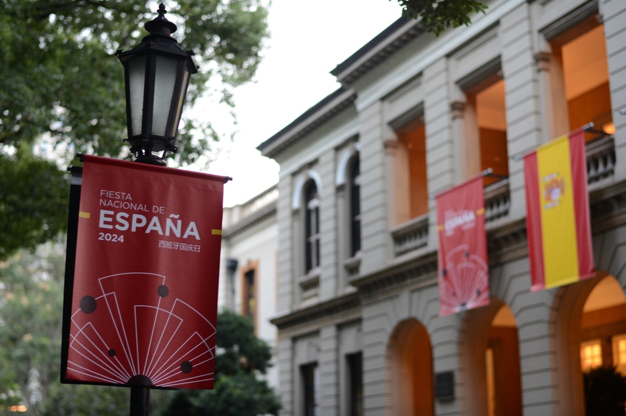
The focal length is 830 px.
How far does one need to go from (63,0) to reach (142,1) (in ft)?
5.23

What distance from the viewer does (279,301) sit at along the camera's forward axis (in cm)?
2544

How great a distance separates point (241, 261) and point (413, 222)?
15.3 m

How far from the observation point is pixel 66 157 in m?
18.9

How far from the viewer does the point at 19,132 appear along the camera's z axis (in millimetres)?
16656

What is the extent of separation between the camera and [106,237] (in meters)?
5.51

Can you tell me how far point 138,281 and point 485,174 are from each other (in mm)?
11169

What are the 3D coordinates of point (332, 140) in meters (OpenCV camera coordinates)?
(0.55, -1.91, 23.47)

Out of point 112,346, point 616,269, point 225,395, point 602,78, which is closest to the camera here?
point 112,346

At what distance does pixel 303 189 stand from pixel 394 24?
7.38 metres

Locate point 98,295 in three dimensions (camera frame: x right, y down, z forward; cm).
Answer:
(-139, 57, 539)

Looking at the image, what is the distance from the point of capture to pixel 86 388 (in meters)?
29.5

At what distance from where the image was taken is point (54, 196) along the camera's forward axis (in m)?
17.8

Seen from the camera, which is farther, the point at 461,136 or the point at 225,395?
the point at 225,395

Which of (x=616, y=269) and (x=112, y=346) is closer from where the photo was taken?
(x=112, y=346)

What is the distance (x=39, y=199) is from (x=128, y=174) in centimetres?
1280

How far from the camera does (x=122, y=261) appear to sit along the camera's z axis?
5.52 m

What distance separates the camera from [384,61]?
20.1 metres

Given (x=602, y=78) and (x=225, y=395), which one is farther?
(x=225, y=395)

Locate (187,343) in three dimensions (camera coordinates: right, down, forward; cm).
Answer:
(-85, 92, 560)

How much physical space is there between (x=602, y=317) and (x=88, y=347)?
1427cm

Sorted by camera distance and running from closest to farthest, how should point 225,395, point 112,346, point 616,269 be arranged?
1. point 112,346
2. point 616,269
3. point 225,395

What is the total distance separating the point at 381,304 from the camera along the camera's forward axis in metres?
19.4
